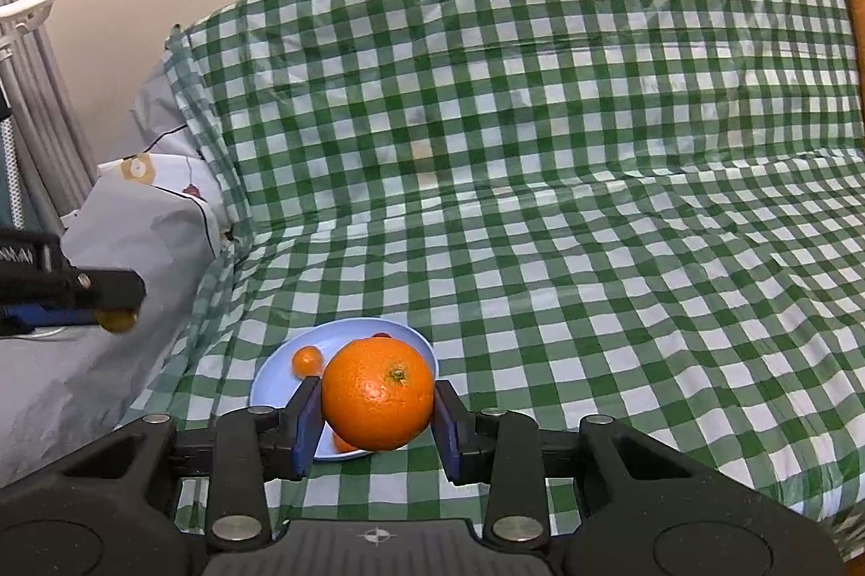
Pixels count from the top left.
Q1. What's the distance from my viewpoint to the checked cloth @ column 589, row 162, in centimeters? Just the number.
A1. 75.9

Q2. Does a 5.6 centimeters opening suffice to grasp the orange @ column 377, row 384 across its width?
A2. Yes

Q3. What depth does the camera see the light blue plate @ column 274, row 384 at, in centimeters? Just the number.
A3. 50.5

